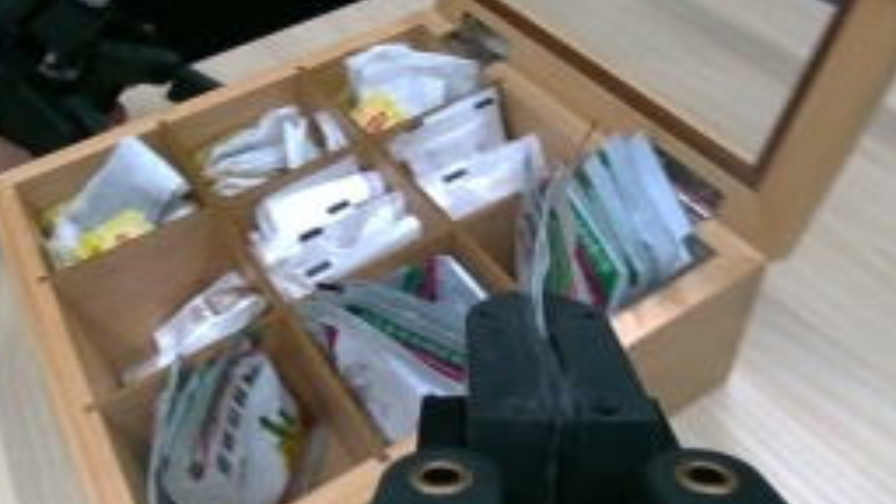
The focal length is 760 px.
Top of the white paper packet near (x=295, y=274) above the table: 77 millimeters
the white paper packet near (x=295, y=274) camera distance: 287 millimeters
